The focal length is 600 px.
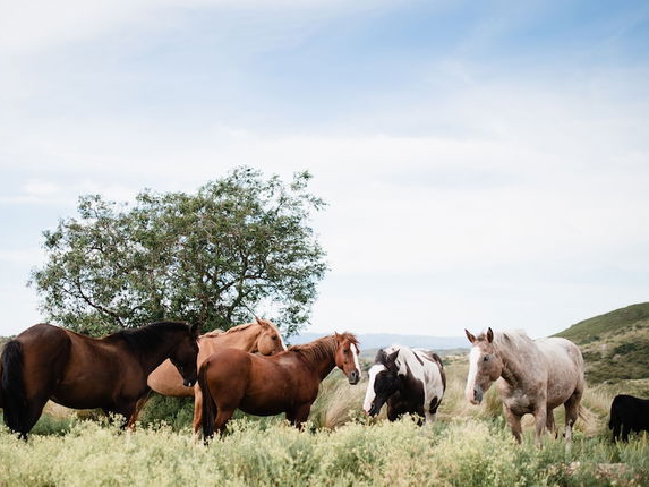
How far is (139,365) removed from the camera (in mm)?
10242

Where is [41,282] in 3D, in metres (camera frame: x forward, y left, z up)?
(19.77, 9.55, -1.32)

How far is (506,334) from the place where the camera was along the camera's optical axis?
9.13m

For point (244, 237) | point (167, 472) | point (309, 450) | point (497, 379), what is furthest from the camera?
point (244, 237)

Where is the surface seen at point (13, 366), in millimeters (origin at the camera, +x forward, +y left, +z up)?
(8717, 4644, -1834)

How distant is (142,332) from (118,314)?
9.16 metres

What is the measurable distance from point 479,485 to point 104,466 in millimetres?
4054

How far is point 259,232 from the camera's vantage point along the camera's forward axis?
62.2 feet

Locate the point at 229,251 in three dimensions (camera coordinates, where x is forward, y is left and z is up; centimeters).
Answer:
(1911, 306, -28)

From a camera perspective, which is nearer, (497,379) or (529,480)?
(529,480)

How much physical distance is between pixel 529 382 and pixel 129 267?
1423cm

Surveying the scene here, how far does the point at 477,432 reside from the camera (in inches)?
281

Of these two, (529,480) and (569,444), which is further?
(569,444)

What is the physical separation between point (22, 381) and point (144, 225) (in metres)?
11.5

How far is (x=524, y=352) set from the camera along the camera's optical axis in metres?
9.10

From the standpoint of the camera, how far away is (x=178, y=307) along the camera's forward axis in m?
18.4

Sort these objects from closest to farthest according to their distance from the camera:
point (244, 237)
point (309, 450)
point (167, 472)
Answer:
point (167, 472), point (309, 450), point (244, 237)

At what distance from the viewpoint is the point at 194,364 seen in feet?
35.3

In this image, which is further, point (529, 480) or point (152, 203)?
point (152, 203)

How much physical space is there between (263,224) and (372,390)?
34.4ft

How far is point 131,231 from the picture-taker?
1985 centimetres

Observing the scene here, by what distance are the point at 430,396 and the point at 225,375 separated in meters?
4.08

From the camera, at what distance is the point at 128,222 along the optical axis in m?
20.3
